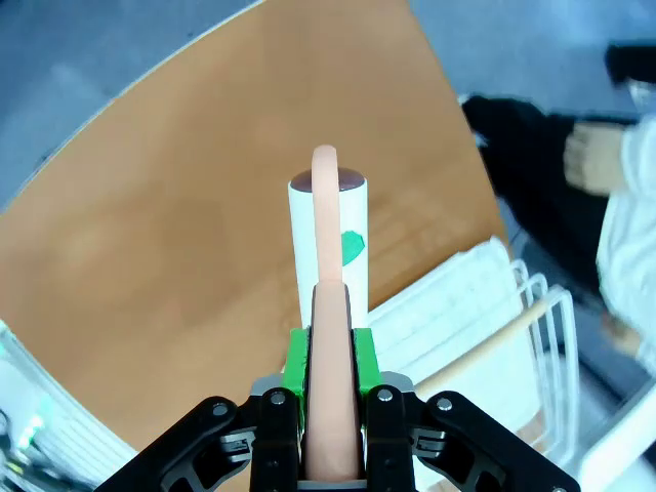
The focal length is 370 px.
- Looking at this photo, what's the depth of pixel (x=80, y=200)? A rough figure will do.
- Approx. 0.31 meters
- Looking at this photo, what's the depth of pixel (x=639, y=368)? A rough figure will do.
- Approx. 1.72 meters
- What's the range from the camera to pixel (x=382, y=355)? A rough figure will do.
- Approx. 0.45 meters
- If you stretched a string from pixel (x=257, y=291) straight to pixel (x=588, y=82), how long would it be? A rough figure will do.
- Approx. 1.71 meters
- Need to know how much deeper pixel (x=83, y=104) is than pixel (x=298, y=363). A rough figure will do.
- Approx. 0.80 meters
